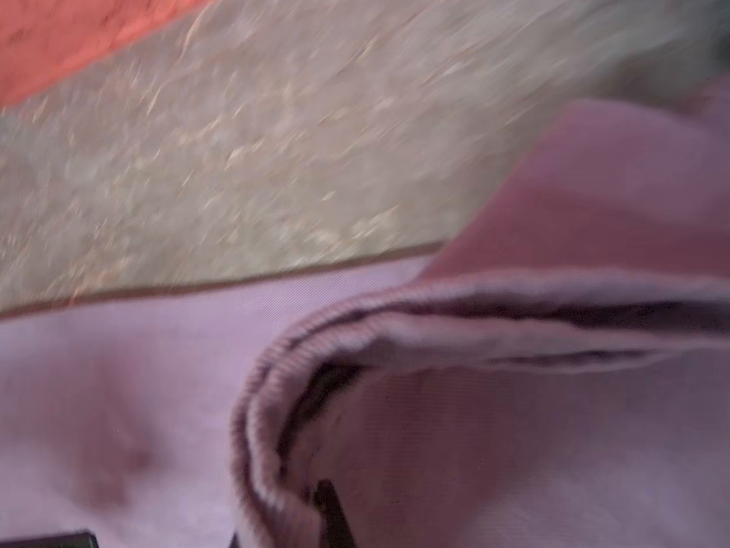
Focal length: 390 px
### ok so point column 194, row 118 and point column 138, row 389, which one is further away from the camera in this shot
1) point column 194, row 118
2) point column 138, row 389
1

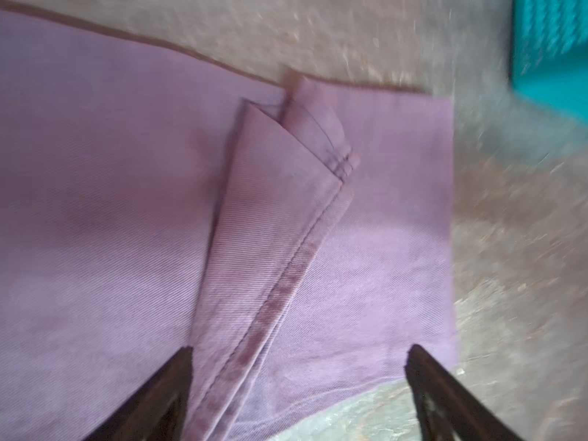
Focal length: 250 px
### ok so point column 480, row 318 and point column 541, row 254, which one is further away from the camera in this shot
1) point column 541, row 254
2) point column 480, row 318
1

